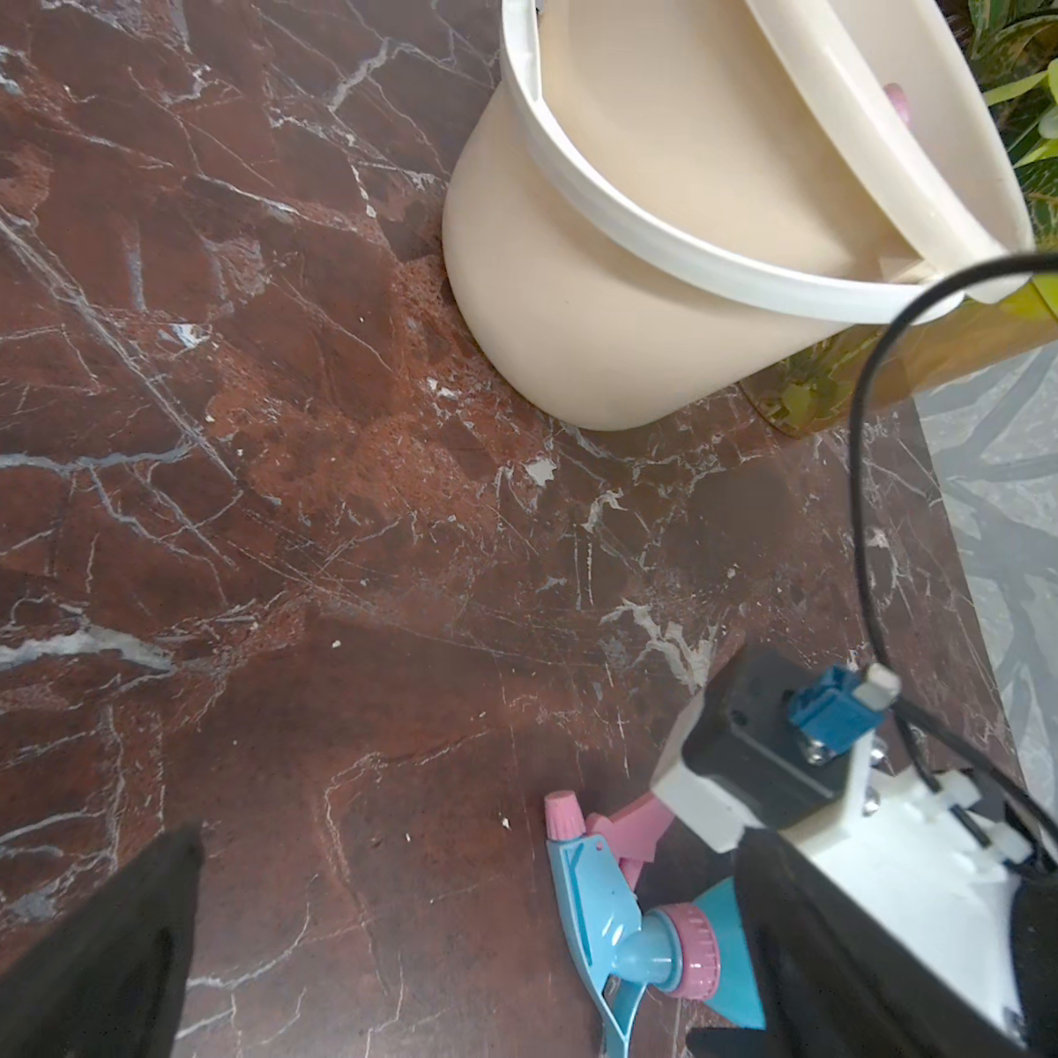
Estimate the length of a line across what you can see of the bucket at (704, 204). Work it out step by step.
Actual span ≈ 25.0 cm
Edge pixels: (446, 266), (959, 50)
Span in the image = √((959 − 446)² + (266 − 50)²) = 557 px
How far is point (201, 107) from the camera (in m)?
0.259
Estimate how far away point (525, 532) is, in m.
0.292
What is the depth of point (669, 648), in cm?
32.5
